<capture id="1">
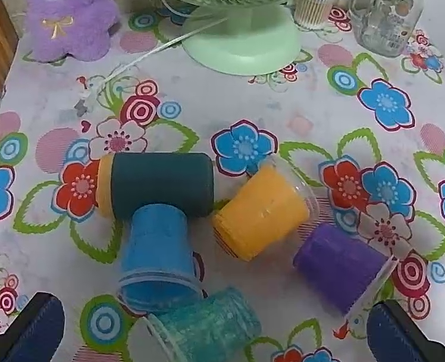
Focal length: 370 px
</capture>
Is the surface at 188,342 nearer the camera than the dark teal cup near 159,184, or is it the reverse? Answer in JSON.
{"result": "surface at 188,342"}
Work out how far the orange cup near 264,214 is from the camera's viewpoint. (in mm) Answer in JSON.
{"result_mm": 320}
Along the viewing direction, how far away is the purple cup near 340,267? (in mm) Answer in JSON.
{"result_mm": 298}
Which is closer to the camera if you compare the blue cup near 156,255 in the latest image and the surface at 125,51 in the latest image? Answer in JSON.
{"result": "blue cup near 156,255 in the latest image"}
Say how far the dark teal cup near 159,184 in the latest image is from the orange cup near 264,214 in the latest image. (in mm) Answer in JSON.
{"result_mm": 100}
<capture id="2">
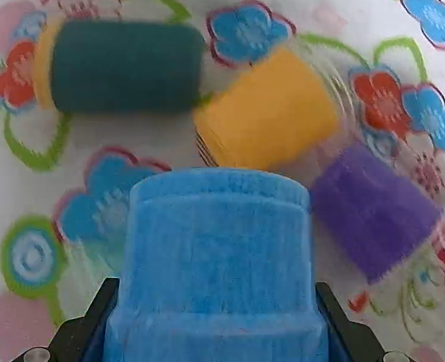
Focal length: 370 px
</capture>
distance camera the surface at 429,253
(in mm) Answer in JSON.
{"result_mm": 251}
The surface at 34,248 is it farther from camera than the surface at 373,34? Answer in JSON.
{"result": false}
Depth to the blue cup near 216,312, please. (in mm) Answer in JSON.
{"result_mm": 78}
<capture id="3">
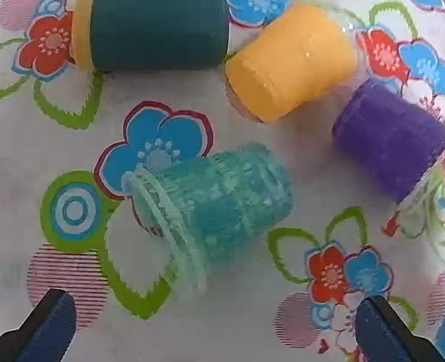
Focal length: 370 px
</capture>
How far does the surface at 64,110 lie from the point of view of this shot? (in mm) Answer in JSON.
{"result_mm": 258}
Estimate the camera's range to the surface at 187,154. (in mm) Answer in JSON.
{"result_mm": 257}
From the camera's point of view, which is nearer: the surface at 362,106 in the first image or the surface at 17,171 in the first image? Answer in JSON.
{"result": "surface at 17,171 in the first image"}
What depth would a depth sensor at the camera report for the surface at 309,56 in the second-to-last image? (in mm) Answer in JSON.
{"result_mm": 290}
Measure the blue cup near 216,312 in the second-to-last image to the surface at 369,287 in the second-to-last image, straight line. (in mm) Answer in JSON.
{"result_mm": 200}
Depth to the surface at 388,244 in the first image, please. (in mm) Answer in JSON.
{"result_mm": 371}
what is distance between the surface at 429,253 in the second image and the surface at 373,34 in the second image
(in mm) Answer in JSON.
{"result_mm": 205}
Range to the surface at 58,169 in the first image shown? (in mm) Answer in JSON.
{"result_mm": 399}
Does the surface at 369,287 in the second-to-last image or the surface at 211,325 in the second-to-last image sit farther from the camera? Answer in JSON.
{"result": "surface at 369,287 in the second-to-last image"}
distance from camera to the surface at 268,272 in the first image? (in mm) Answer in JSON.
{"result_mm": 353}
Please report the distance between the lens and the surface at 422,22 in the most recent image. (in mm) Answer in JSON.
{"result_mm": 335}
